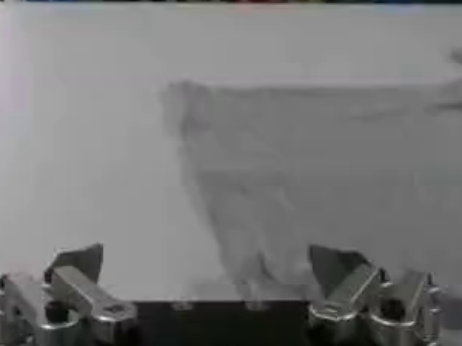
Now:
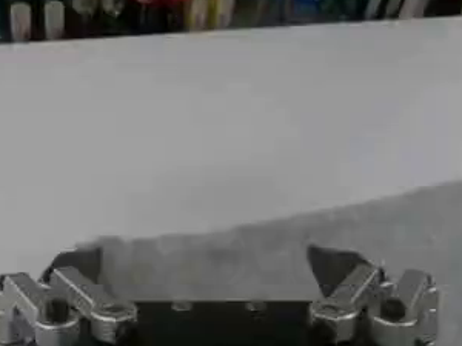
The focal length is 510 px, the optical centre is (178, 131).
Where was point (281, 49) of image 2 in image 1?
[317, 16]
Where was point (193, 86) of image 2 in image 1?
[251, 31]
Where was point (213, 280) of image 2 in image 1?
[238, 107]
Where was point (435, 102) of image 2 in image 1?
[418, 51]
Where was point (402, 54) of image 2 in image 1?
[409, 24]
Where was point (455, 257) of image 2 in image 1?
[384, 117]
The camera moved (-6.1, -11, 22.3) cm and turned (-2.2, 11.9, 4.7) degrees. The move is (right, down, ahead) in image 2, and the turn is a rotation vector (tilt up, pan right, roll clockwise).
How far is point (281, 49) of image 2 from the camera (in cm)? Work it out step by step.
In image 1: (317, 16)
Lens distortion: small
Without the rotation = (317, 16) rotated by (2.2, -11.9, -4.7) degrees = (198, -7)
Disparity in x = 198 − 281 = -83 px
Pixels from centre = 198 − 178 = 20 px
Depth = (focal length × move right − pixels from centre × move ahead) / disparity = (510 × (-6.1) − 20 × 22.3) / (-83) = (-3111 − 446) / (-83) = -3557 / (-83) = 42.9 cm
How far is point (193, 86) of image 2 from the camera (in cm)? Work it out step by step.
In image 1: (251, 31)
Lens distortion: small
Without the rotation = (251, 31) rotated by (2.2, -11.9, -4.7) degrees = (136, 10)
Disparity in y = 10 − 86 = -76 px
Pixels from centre = 10 − 131 = -121 px
Depth = (focal length × move down − pixels from centre × move ahead) / disparity = (510 × (-11) − (-121) × 22.3) / (-76) = (-5610 − (-2698.3)) / (-76) = -2911.7 / (-76) = 38.3 cm
